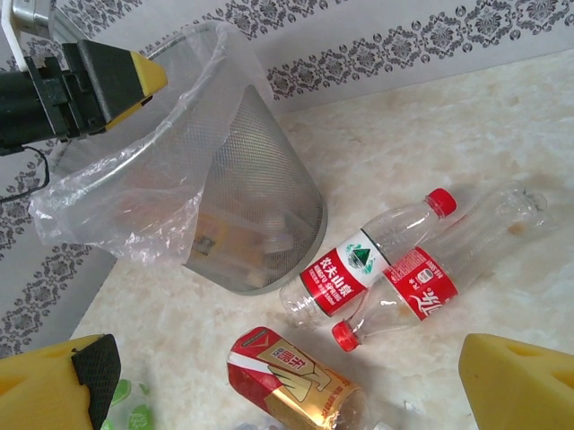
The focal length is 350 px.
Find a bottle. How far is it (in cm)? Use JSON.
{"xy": [441, 268], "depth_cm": 33.2}
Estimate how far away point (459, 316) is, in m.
0.35
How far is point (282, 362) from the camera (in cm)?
35.3
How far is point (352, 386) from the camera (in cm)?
32.3
